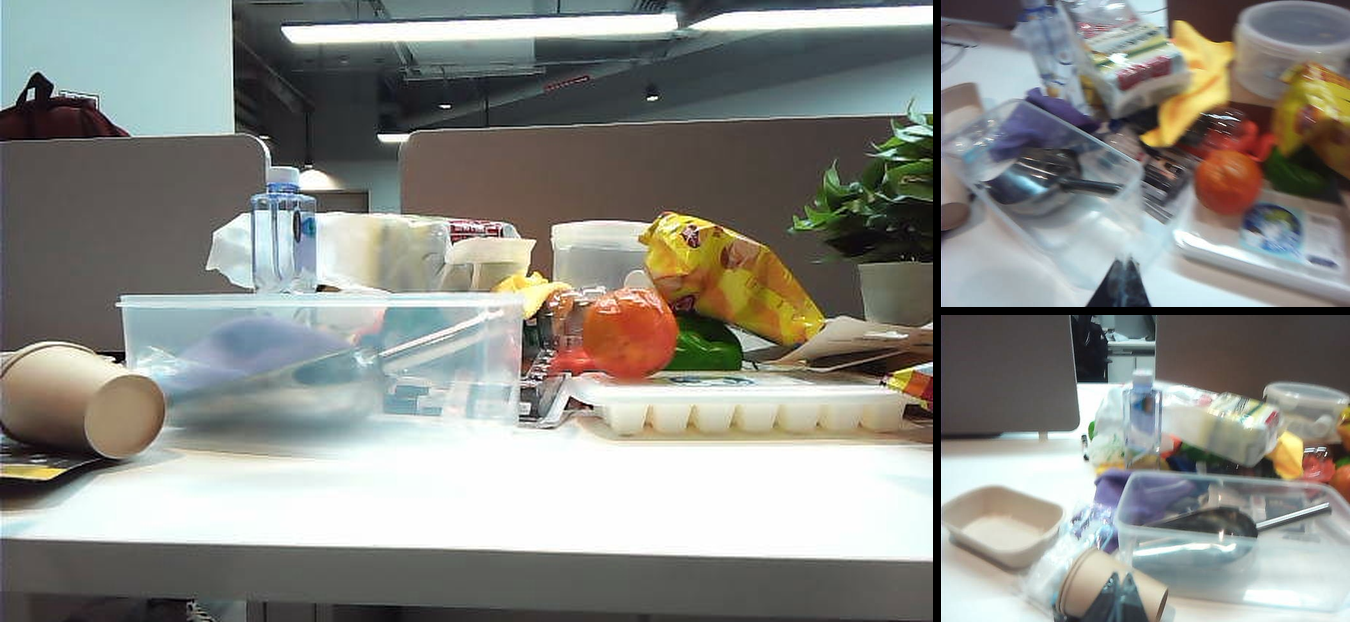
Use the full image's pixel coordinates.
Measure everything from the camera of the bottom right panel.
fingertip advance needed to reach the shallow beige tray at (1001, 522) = 11.9 in
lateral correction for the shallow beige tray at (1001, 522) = left
